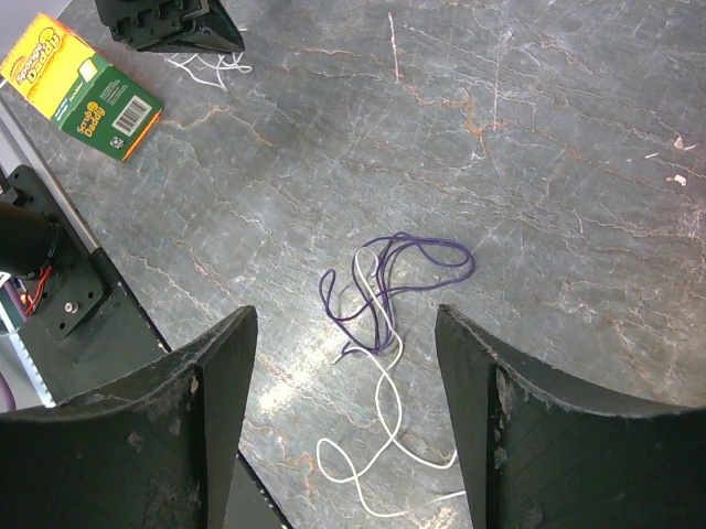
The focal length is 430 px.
Prompt: i need the depth for pixel (302, 248)
Measure in cm.
Response: It's roughly 34.3 cm from the lens.

Prompt: the depth at pixel (146, 346) (cm)?
Response: 36.8 cm or so.

Prompt: Guess how far pixel (226, 379) is from the lens. Measure in cm.
Response: 11.1 cm from the camera.

Prompt: Work out how far pixel (285, 351) is from the camera's viewpoint. Measure in cm.
Response: 33.1 cm.

Prompt: Okay, pixel (608, 150) versus pixel (584, 492): which one's closer to the camera?
Response: Pixel (584, 492) sits closer.

Prompt: How far into the scene is pixel (652, 358), counting from the camera (cm)?
Response: About 25.8 cm.

Prompt: Measure how far pixel (226, 379) and pixel (285, 351) are from each other. Measure in cm.
Response: Roughly 22.3 cm in a straight line.

